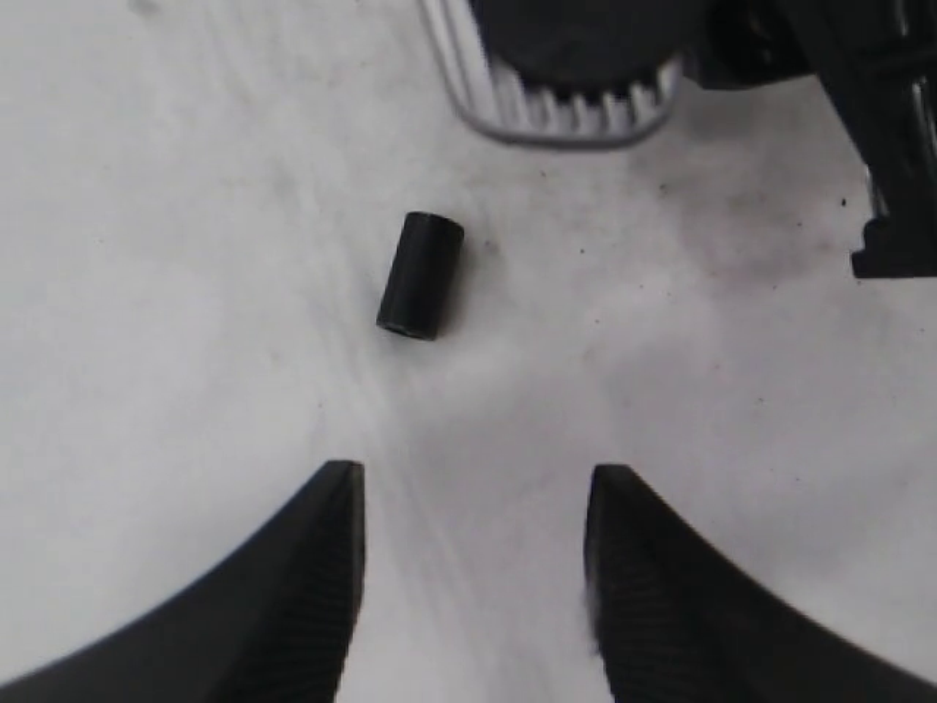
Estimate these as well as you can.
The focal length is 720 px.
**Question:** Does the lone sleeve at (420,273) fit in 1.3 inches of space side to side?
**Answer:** yes

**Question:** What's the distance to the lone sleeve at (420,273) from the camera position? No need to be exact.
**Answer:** 8 inches

